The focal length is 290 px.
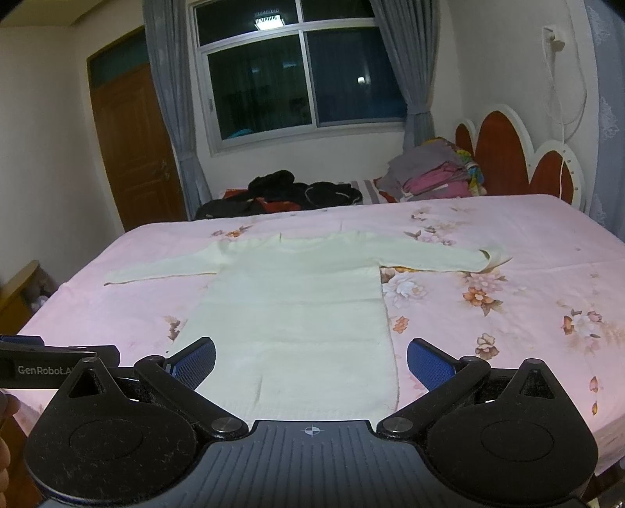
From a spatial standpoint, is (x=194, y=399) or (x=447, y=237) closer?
(x=194, y=399)

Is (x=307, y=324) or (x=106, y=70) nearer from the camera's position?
(x=307, y=324)

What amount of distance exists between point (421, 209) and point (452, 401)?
0.899 metres

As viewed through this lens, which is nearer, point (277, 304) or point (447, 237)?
point (277, 304)

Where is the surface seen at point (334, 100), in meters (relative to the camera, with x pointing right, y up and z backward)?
(0.197, 1.374, -2.077)

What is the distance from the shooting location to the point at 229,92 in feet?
6.784

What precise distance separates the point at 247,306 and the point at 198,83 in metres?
2.328

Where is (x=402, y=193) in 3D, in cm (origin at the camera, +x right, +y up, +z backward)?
(58.4, 48.3, -174.1)

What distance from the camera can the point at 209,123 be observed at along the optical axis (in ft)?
7.074

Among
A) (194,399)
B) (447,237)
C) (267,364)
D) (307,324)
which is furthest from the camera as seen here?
(447,237)

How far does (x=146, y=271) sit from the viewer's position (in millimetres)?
744

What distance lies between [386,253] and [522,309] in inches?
13.59

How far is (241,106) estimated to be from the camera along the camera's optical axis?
2.137 metres

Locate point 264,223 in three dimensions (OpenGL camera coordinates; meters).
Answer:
(-0.147, 0.149, -0.925)

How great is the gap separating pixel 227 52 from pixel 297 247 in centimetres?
220.0

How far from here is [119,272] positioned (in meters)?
0.754

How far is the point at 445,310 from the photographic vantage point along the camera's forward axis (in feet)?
1.566

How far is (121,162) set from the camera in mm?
2266

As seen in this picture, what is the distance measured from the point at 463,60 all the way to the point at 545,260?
2031mm

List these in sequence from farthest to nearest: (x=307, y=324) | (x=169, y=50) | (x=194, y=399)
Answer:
(x=169, y=50) → (x=307, y=324) → (x=194, y=399)

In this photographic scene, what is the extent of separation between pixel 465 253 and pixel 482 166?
1423 millimetres

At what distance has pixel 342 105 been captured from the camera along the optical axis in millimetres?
2093

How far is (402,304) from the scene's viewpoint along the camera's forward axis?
0.515 meters
